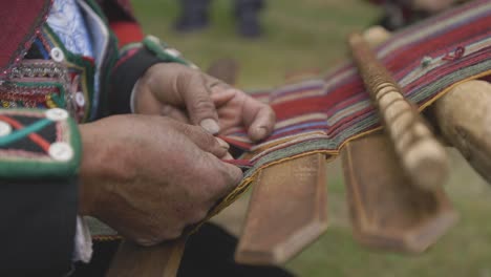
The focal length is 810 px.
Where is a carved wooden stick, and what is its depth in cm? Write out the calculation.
Pixel: (401, 121)
Edges: (353, 35), (439, 187)
Apparent span = sqrt((439 - 353)^2 + (187 - 35)^2) = 175 px
Real span ≈ 13.0 cm
Depth = focal length * real span / apparent span = 810 * 13.0 / 175 = 60.2 cm
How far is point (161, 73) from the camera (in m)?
0.875
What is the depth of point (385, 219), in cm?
57.8
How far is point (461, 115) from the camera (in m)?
0.705
